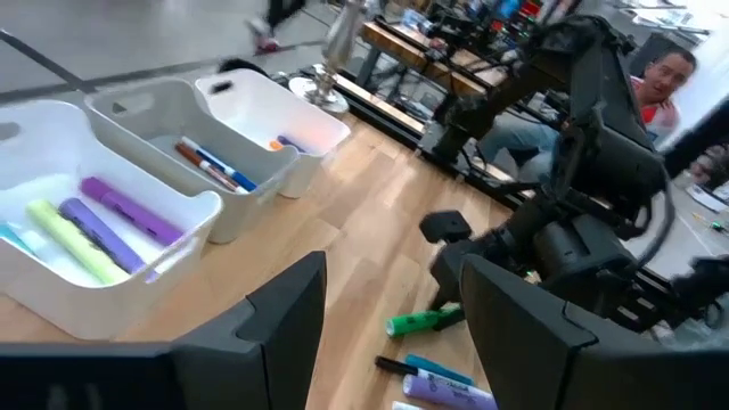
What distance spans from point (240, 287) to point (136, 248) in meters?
0.10

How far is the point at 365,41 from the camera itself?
1826 mm

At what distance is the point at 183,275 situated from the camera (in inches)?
13.50

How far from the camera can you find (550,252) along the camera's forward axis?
0.31 metres

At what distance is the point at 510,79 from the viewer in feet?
1.86

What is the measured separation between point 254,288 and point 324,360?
10.1 cm

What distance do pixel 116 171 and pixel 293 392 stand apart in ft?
1.24

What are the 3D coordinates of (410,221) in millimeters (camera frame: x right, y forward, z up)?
(71, 600, -22)

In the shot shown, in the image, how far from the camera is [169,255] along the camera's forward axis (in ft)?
0.93

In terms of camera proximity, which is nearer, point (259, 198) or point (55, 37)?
point (259, 198)

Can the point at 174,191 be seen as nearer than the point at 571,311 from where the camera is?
No

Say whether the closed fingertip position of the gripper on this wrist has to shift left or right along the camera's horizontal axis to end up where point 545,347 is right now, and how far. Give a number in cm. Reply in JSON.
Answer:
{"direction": "right", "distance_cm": 2.2}

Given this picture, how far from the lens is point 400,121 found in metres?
0.88

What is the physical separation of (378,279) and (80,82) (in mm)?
2105

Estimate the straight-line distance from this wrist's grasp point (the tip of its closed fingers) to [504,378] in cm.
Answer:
4.0

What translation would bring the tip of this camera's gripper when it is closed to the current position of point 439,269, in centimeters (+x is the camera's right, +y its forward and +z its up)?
(6.6, 28.2, -4.6)

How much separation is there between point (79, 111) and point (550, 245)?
0.45 m

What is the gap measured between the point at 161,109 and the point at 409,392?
1.446 ft

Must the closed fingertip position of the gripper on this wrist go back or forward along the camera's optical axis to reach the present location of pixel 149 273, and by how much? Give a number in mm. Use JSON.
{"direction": "forward", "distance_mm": 165}

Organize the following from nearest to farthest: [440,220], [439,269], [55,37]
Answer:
[439,269] → [440,220] → [55,37]

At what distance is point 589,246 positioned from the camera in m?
0.30

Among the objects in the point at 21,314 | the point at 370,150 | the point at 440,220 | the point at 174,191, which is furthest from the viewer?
the point at 370,150

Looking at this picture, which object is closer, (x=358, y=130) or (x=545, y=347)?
(x=545, y=347)

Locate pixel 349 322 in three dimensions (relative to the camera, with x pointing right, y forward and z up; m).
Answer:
(-0.019, 0.398, -0.124)

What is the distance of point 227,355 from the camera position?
44 mm

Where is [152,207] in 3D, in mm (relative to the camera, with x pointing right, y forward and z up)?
(-215, 366, 0)

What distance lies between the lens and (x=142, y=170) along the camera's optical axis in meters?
0.35
